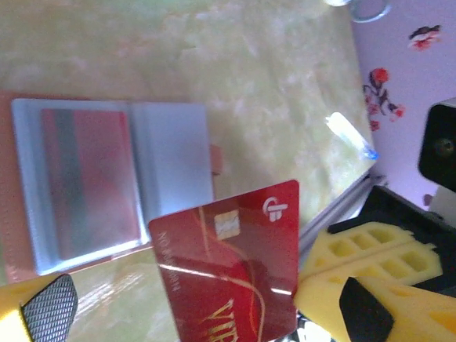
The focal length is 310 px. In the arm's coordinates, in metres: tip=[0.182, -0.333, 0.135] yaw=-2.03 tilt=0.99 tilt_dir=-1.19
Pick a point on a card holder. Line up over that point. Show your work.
Card holder: at (1, 191)
Going straight down, the gripper lands at: (175, 266)
Error right in the image ≈ -0.036 m
Error up in the image ≈ 0.030 m
Image right, in the arm's axes = (cos(yaw), sin(yaw)) = (cos(-2.03), sin(-2.03)) = (-0.443, -0.896)
Image up, in the arm's axes = (-sin(yaw), cos(yaw)) = (0.896, -0.443)
Move = error right * image right + error up * image up = -0.036 * (-0.443, -0.896) + 0.030 * (0.896, -0.443) = (0.043, 0.019) m
Goal = tip + move = (0.182, -0.333) + (0.043, 0.019) = (0.225, -0.314) m
Distance to move = sqrt(0.043^2 + 0.019^2) = 0.047 m
Lined up to begin with (within 0.02 m)? 0.047 >= 0.02, so no
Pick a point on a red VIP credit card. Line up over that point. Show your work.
Red VIP credit card: at (224, 281)
Going straight down, the gripper lands at: (175, 266)
Error right in the image ≈ 0.020 m
Error up in the image ≈ -0.007 m
Image right, in the arm's axes = (cos(yaw), sin(yaw)) = (cos(-2.03), sin(-2.03)) = (-0.443, -0.896)
Image up, in the arm's axes = (-sin(yaw), cos(yaw)) = (0.896, -0.443)
Move = error right * image right + error up * image up = 0.020 * (-0.443, -0.896) + (-0.007) * (0.896, -0.443) = (-0.015, -0.015) m
Goal = tip + move = (0.182, -0.333) + (-0.015, -0.015) = (0.167, -0.348) m
Distance to move = sqrt((-0.015)^2 + (-0.015)^2) = 0.021 m
Lined up to begin with (within 0.02 m)? 0.021 >= 0.02, so no
